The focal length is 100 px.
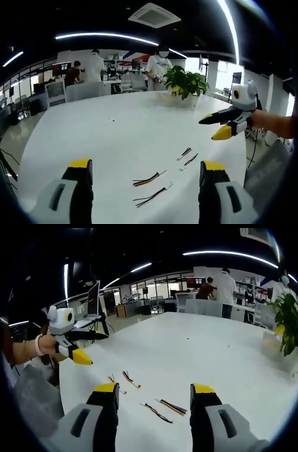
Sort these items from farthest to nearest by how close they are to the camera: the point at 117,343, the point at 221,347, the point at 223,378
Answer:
1. the point at 117,343
2. the point at 221,347
3. the point at 223,378

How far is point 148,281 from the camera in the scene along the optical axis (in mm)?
5434

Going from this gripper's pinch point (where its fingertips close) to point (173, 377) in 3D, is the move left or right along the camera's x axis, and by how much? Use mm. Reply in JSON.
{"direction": "right", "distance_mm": 52}

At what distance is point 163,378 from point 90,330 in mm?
271

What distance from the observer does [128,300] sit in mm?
5374

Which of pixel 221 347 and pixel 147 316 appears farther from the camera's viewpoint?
pixel 147 316

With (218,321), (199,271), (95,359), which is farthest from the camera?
(199,271)

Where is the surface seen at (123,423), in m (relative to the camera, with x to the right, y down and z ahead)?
(-0.063, 0.178, 0.153)

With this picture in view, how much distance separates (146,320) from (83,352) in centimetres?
74.6

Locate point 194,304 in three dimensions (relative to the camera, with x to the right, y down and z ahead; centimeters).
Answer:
(49.2, -43.5, 100.9)

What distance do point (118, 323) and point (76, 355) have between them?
4387 mm

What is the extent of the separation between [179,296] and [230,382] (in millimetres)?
2142

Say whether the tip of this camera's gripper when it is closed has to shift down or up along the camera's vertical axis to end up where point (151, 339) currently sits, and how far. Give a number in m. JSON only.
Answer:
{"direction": "up", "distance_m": 0.066}

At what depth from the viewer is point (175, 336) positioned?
50.3cm

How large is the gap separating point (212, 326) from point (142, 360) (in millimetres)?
537

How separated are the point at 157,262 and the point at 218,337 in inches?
210.35

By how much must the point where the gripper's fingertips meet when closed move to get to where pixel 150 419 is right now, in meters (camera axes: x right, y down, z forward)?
(-0.015, 0.110, 0.035)

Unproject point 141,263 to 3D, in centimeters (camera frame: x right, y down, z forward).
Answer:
(-54.3, -407.0, 385.8)

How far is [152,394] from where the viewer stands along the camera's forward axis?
22.4 cm

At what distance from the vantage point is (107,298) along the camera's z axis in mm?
5079

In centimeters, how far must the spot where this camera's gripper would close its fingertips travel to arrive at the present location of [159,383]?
14.0

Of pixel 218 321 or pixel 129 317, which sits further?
pixel 129 317

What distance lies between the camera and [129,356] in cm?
39.9

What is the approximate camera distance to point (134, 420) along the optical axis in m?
0.16

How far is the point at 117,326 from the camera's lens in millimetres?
3732

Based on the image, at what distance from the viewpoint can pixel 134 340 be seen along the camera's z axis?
1.760ft

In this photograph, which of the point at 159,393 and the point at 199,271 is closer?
the point at 159,393
